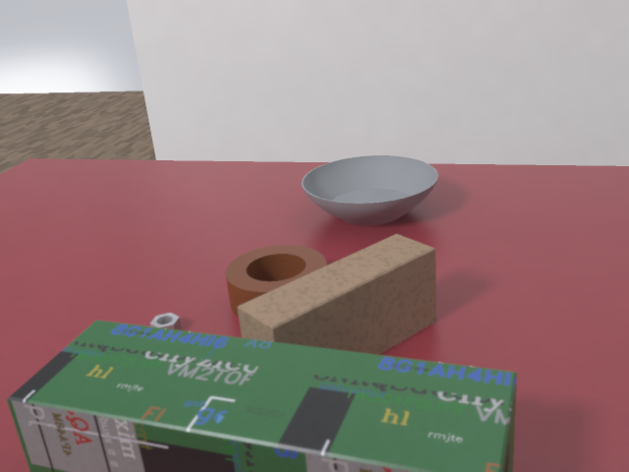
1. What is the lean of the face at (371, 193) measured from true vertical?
89 degrees
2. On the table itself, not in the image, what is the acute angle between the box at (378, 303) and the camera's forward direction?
53 degrees
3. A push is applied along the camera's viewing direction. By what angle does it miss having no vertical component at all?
24 degrees
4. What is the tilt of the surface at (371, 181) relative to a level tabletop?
43 degrees
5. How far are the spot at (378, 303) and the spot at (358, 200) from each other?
17.8 centimetres
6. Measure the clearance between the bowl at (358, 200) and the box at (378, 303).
8.0 centimetres
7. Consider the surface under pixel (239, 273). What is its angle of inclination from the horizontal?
0 degrees
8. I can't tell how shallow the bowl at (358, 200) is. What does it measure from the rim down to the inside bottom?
1.9 centimetres
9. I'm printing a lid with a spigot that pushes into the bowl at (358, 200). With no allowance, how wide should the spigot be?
8.8 centimetres
